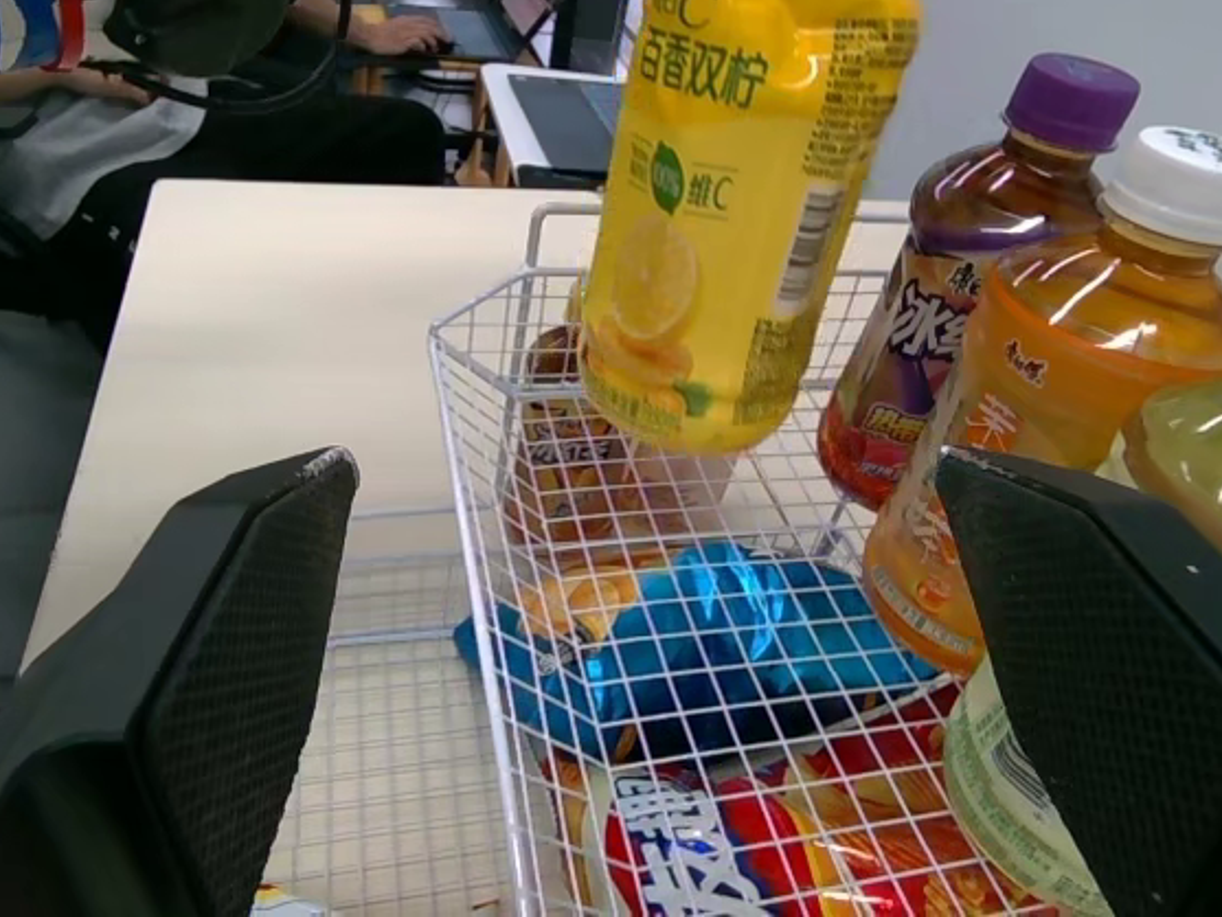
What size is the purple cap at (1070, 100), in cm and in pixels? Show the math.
True size ≈ 2.9 cm
Opposite edges: (1020, 80), (1124, 122)
Apparent size = √((1124 - 1020)² + (122 - 80)²) = 112 px
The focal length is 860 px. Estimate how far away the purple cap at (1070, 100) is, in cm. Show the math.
Depth = focal length × true size / apparent size = 860 × 2.9 / 112 = 22.3 cm
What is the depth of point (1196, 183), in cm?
17.5
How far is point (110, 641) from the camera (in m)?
0.062
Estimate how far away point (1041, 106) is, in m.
0.231
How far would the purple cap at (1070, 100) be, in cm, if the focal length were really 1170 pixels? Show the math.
Depth = focal length × true size / apparent size = 1170 × 2.9 / 112 = 30.3 cm
